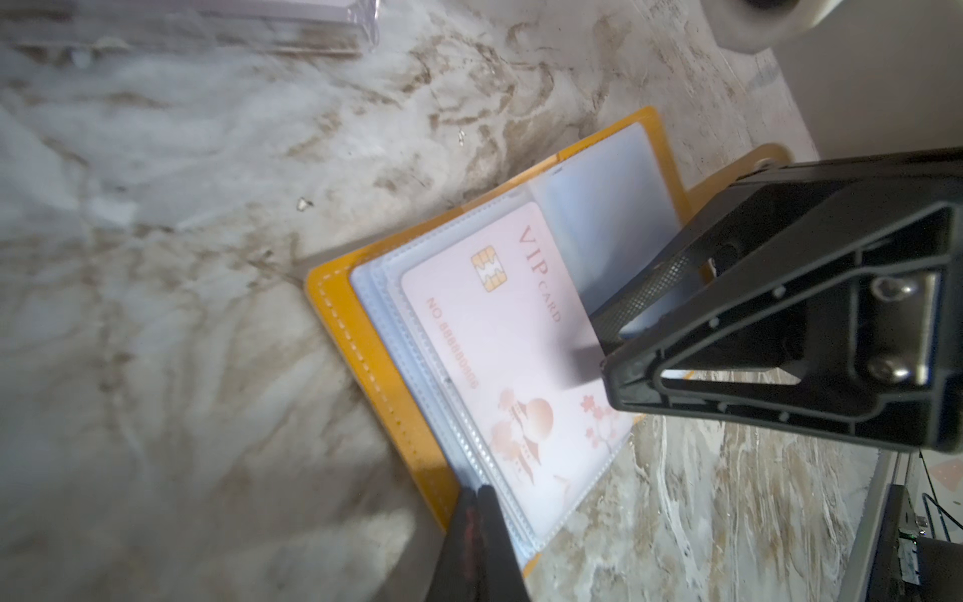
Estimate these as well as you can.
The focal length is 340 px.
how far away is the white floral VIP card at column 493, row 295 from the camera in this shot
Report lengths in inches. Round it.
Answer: Around 4 inches
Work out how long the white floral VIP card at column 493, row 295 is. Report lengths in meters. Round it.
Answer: Around 0.09 meters
